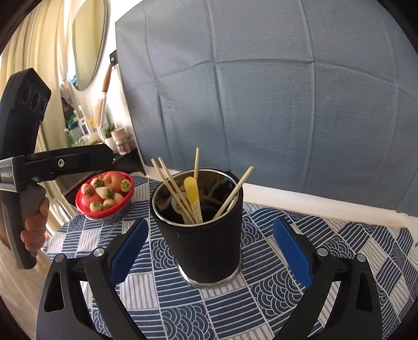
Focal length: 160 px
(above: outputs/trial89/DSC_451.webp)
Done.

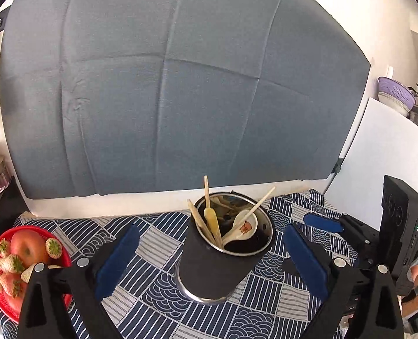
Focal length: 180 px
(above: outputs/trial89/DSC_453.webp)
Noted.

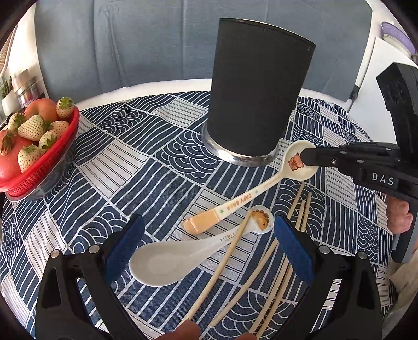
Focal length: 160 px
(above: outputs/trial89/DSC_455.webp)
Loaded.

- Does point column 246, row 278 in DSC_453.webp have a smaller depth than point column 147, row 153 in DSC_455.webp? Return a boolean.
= False
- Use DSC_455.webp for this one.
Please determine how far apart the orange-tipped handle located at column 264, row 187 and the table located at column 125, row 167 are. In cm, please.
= 16
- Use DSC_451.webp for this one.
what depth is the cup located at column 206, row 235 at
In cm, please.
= 14
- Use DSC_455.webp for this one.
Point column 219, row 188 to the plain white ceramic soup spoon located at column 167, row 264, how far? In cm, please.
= 10
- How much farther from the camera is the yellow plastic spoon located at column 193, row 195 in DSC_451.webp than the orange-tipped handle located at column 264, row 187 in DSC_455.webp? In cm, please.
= 5
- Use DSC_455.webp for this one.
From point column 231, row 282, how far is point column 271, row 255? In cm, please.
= 5
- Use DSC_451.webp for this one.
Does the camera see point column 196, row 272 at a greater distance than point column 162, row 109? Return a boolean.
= False
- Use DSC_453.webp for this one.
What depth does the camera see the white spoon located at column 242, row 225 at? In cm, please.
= 25
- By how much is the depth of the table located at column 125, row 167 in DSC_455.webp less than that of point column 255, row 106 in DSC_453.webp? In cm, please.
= 21
